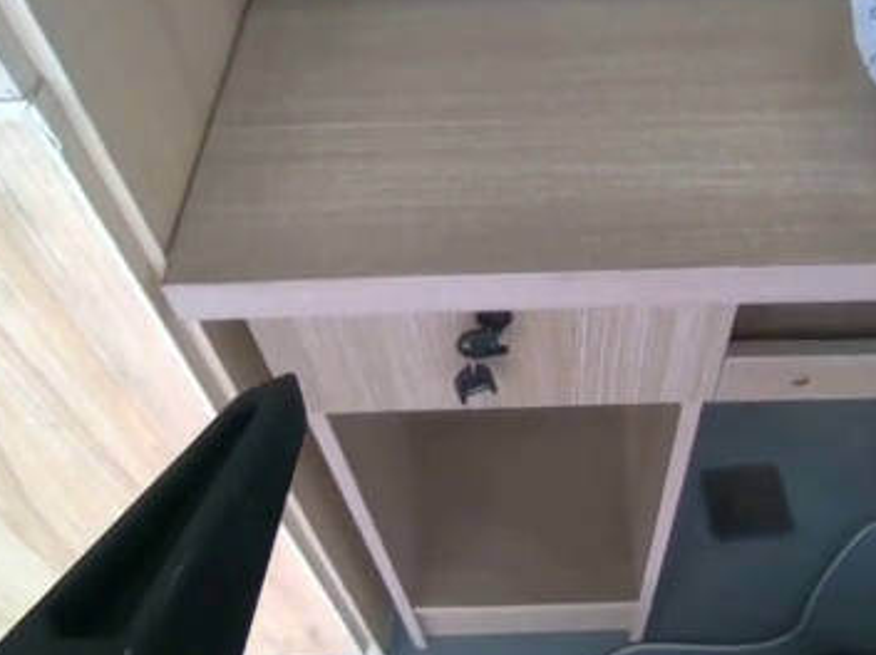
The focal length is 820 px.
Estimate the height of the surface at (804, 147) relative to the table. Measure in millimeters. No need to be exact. 0 millimeters
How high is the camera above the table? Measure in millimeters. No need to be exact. 319 millimeters
